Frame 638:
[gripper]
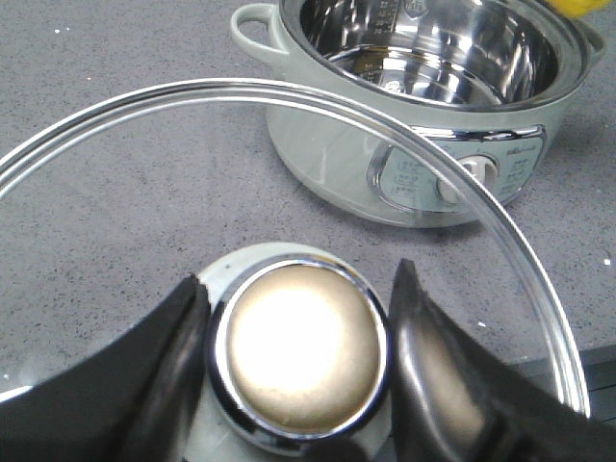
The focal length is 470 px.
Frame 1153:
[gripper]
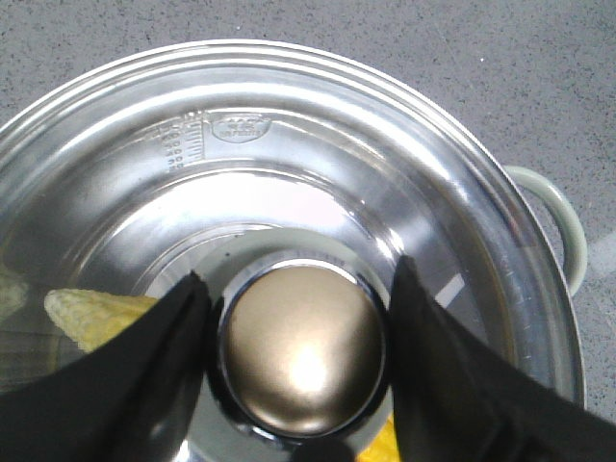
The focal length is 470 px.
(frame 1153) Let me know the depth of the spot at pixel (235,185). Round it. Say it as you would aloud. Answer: twenty-five centimetres
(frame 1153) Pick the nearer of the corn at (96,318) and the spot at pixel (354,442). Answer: the spot at pixel (354,442)
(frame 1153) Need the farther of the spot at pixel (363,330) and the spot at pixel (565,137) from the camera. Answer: the spot at pixel (565,137)
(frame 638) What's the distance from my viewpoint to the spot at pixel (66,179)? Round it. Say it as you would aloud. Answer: forty centimetres
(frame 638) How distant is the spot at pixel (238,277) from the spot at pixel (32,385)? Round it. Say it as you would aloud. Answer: twenty-five centimetres
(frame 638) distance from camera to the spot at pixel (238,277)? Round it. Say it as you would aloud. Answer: eleven centimetres
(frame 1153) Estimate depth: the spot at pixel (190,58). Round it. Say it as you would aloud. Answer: nineteen centimetres
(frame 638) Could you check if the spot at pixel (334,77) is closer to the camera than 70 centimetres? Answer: yes
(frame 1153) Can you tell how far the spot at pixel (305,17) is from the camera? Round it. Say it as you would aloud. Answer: thirty-seven centimetres
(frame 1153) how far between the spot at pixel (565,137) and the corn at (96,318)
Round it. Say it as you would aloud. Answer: thirty-seven centimetres
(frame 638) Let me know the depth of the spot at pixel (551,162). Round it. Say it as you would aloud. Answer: forty-eight centimetres
